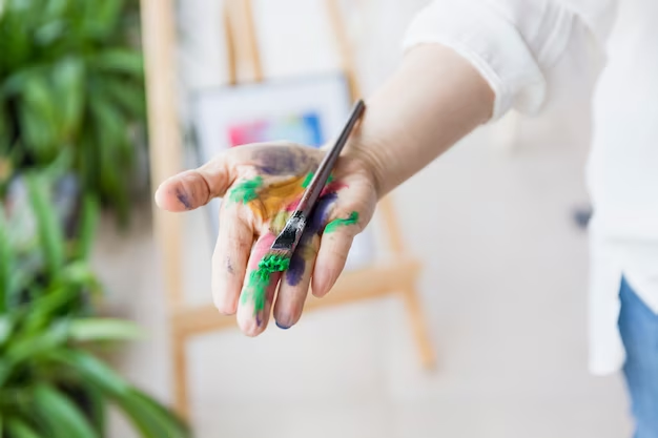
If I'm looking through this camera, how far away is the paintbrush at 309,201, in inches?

Roughly 27.2 in from the viewpoint.

